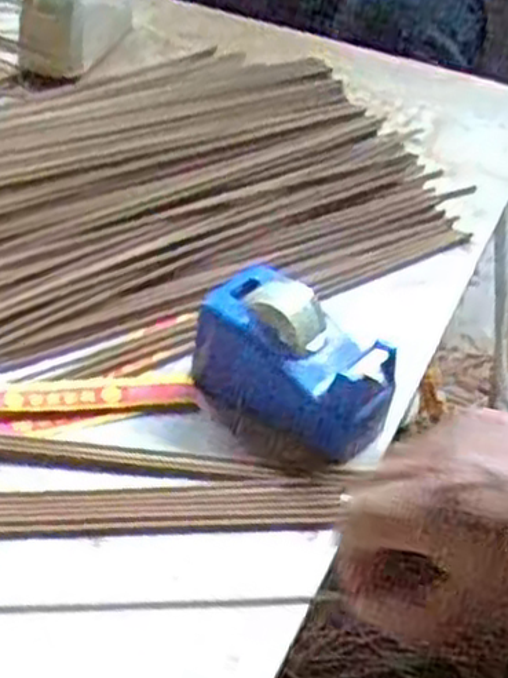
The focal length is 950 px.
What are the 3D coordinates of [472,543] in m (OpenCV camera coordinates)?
(0.070, 0.067, 0.311)

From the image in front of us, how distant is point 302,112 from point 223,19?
22.2 centimetres

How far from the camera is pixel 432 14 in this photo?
1024 millimetres

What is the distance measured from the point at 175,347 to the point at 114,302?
5.0 cm

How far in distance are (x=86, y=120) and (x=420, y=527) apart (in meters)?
0.432

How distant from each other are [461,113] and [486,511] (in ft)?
1.670

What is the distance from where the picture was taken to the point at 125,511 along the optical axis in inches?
17.21

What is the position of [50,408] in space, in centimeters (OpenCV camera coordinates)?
(-10.4, 3.5, 47.8)

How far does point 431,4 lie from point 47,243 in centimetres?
58.9

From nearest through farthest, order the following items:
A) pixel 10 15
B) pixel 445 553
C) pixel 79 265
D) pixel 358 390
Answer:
pixel 445 553 → pixel 358 390 → pixel 79 265 → pixel 10 15

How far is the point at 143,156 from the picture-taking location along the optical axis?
0.616 m

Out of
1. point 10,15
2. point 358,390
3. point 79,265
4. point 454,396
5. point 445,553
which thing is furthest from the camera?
point 454,396

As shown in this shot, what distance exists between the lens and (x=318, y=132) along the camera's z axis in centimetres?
65.3

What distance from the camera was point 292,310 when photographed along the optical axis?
0.478m

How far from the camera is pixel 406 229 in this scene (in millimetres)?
628

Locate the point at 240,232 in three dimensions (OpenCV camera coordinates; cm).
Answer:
(-1.0, -6.3, 59.8)

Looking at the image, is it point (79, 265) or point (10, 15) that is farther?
point (10, 15)

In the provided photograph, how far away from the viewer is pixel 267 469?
459mm

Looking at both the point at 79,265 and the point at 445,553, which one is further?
the point at 79,265

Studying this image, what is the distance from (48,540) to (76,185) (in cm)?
25.7

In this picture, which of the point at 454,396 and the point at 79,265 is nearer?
the point at 79,265

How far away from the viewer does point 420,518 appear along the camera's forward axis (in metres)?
0.310

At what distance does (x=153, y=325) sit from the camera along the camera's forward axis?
1.754 ft
